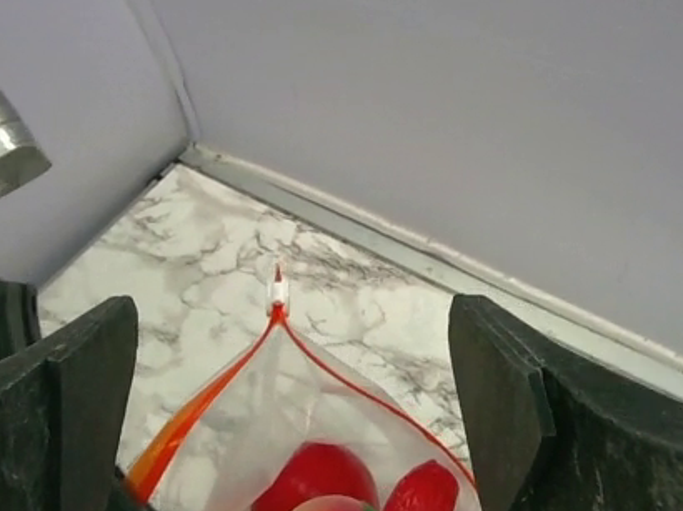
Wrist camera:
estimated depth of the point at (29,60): 572 millimeters
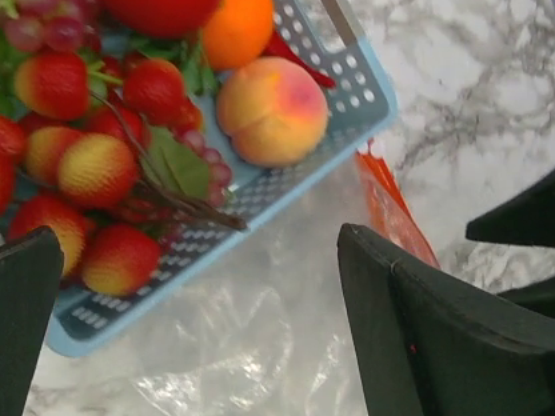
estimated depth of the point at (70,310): 293 millimeters
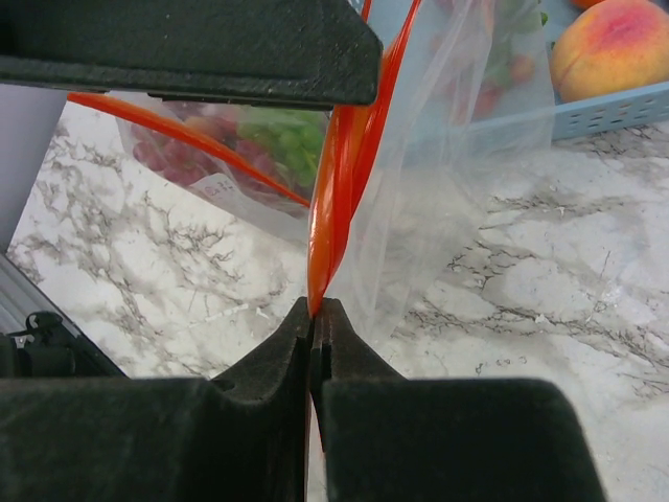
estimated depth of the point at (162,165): 349 millimeters
